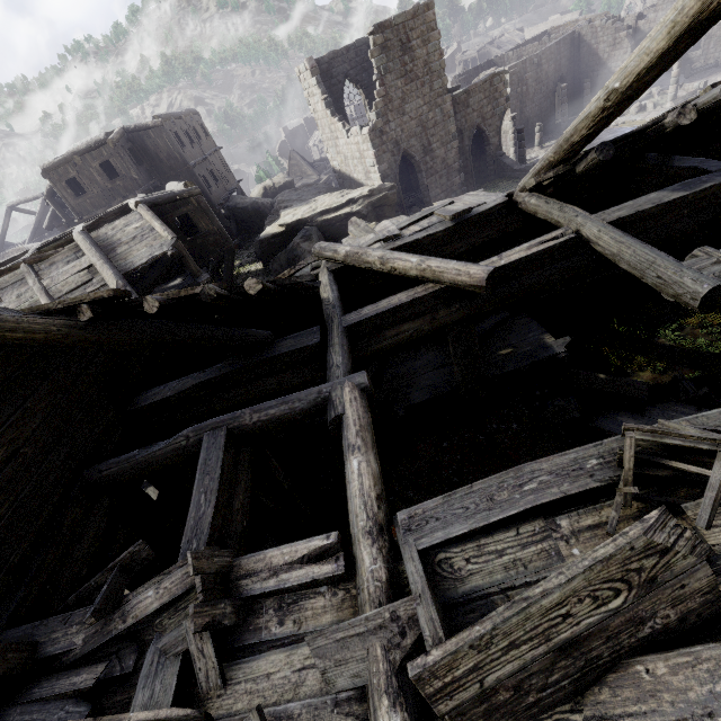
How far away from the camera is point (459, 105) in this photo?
2302cm

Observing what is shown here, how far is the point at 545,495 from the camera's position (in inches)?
120

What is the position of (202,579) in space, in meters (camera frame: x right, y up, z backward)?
(-1.39, -1.93, -3.17)

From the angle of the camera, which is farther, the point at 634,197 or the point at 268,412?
the point at 634,197

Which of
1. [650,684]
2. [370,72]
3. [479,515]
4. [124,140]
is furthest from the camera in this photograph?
[370,72]

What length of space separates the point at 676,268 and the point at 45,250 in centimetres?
1811

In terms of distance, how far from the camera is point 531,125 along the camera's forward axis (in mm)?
35344

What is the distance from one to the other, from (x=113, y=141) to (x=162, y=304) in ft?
72.1

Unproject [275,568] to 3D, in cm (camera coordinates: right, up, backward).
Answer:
(-81, -199, -345)

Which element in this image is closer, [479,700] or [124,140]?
[479,700]

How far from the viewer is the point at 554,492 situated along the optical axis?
304 cm

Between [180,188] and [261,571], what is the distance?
17140 mm

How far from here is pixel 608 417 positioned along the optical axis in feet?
23.9

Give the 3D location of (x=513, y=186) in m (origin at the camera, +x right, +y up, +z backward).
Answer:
(10.17, 11.60, -24.02)

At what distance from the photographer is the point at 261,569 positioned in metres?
3.49

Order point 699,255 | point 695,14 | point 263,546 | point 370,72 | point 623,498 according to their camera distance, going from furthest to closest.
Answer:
point 370,72 > point 263,546 > point 699,255 > point 695,14 > point 623,498

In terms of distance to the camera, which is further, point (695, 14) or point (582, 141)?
point (582, 141)

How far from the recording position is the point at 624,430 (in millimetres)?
2643

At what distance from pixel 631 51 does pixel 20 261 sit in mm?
47215

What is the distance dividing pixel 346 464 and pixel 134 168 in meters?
24.8

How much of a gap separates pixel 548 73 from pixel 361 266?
40.6 metres

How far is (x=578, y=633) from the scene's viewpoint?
7.00 ft

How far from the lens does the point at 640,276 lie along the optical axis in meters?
5.06
